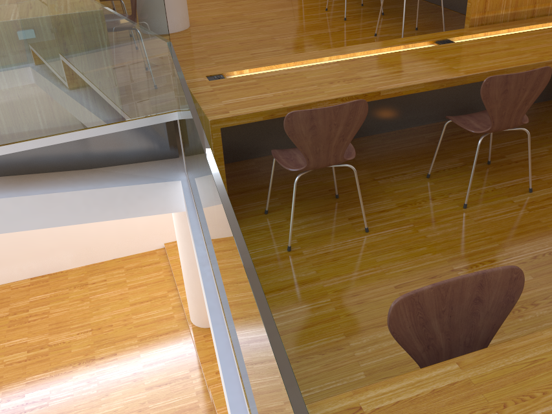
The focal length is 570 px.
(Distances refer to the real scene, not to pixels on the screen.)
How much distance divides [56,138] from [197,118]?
1299mm

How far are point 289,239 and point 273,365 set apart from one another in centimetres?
155

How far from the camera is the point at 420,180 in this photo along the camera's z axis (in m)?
3.25

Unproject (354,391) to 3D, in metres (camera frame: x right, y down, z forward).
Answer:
(0.17, 0.40, 1.25)

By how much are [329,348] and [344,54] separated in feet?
6.05

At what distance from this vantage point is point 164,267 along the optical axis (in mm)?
7690

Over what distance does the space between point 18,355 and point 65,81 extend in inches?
177

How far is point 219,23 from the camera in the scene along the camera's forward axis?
506 cm

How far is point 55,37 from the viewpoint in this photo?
2891 mm

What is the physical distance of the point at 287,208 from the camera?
10.1 feet

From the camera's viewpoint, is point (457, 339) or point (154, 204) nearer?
point (457, 339)

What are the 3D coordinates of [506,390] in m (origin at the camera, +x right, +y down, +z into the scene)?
(0.50, 0.39, 1.23)

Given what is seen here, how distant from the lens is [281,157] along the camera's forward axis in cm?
272

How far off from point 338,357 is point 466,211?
48.2 inches

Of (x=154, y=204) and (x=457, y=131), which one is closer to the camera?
(x=154, y=204)

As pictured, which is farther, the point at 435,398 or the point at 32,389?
the point at 32,389

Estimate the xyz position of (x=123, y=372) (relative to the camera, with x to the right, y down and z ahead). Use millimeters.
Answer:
(-1631, 1769, 6122)

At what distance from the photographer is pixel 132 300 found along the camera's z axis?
714cm

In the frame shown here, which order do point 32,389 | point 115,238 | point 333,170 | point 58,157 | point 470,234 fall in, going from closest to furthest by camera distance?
point 470,234, point 333,170, point 58,157, point 32,389, point 115,238

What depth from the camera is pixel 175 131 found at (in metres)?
4.02

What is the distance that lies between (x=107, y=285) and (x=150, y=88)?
15.7 feet

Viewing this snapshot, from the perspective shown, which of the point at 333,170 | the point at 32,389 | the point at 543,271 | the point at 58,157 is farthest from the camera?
the point at 32,389

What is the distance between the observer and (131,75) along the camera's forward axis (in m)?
3.13
